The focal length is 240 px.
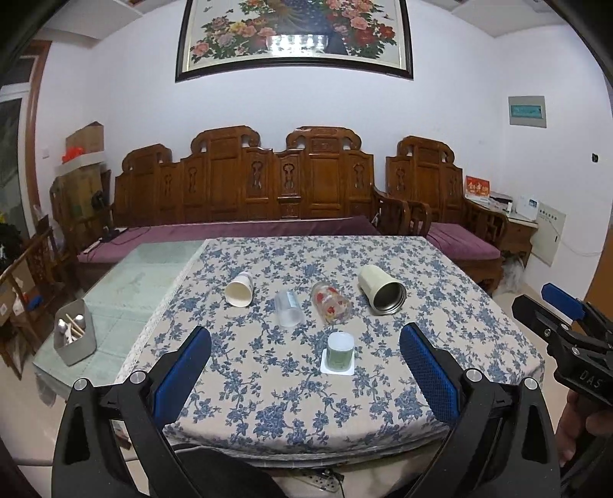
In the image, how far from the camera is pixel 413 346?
0.10 metres

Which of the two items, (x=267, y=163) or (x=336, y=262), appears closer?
(x=336, y=262)

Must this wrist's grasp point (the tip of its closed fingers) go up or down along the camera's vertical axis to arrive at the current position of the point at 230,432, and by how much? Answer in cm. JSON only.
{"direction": "down", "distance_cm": 22.9}

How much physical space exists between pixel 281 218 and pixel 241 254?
2.675 ft

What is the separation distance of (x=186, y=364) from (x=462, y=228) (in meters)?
1.89

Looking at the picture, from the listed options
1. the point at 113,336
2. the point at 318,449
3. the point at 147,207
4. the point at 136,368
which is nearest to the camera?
the point at 318,449

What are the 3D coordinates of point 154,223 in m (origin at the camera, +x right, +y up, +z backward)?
(-1.188, 0.292, -1.559)

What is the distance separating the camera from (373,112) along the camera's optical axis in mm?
1414

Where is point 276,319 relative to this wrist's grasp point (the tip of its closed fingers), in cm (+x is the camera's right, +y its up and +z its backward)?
(-6.9, -10.2, -39.9)

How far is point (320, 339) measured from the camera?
1.550 ft

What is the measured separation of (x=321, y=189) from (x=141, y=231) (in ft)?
4.48

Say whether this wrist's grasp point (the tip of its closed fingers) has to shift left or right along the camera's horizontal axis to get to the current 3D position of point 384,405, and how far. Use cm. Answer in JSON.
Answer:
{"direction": "right", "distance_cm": 13.1}

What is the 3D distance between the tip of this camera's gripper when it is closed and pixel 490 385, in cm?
10.0

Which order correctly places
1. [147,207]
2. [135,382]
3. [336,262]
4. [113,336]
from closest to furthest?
1. [135,382]
2. [113,336]
3. [336,262]
4. [147,207]

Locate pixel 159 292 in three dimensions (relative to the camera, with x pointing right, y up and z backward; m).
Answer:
(-0.440, -0.096, -0.604)

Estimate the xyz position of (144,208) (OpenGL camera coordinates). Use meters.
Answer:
(-1.296, 0.414, -1.527)

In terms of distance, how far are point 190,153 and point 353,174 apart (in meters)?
1.22

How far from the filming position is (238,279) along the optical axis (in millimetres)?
560

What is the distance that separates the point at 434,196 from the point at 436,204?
6.4 cm

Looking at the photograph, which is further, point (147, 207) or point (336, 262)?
point (147, 207)

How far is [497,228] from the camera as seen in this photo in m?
1.18

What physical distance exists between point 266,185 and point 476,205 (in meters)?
1.56

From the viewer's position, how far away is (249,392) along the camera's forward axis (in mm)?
351

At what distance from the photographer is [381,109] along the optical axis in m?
1.40

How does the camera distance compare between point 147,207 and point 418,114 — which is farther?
point 147,207

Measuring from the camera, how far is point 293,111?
1409 mm

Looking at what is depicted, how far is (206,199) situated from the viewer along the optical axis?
5.072ft
